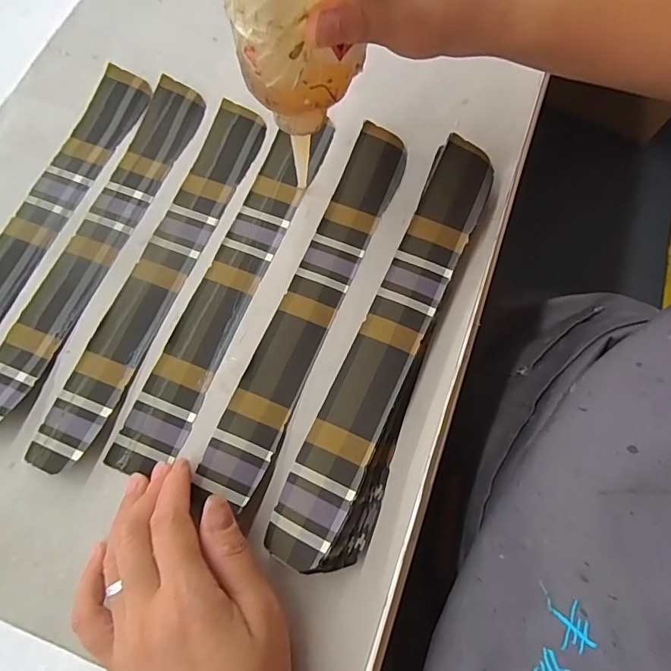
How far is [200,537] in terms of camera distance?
21.6 cm

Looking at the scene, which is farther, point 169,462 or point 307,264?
point 307,264

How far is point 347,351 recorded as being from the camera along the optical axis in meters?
0.265

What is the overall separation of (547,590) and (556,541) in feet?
0.065

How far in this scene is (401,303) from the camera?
26.9cm

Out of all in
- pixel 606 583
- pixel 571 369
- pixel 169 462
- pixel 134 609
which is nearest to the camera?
pixel 606 583

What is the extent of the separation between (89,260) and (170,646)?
0.226m

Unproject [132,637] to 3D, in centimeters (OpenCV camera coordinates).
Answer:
(-8.6, 12.7, 19.6)

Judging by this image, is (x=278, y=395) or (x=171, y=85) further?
(x=171, y=85)

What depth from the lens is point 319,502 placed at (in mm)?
232

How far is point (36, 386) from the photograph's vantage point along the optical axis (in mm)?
270

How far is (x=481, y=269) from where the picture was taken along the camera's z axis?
0.288m

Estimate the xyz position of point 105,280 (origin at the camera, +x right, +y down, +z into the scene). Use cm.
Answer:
(-14.6, -3.5, 29.4)

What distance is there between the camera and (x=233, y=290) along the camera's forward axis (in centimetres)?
29.2

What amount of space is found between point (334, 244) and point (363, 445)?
0.131m

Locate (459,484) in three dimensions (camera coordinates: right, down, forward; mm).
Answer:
(88, 106, 330)

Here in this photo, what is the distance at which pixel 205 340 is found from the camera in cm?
28.2

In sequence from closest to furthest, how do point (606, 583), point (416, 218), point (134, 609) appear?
point (606, 583) → point (134, 609) → point (416, 218)

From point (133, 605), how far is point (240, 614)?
4.6 centimetres

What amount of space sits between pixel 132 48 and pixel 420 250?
0.910ft

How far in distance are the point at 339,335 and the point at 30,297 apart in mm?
197

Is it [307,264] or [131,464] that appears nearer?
[131,464]

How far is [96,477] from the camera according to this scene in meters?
0.258
